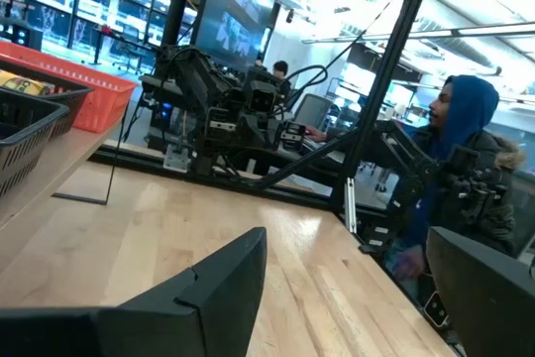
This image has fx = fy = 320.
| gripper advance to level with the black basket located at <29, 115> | 20 cm |
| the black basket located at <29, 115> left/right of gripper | left |
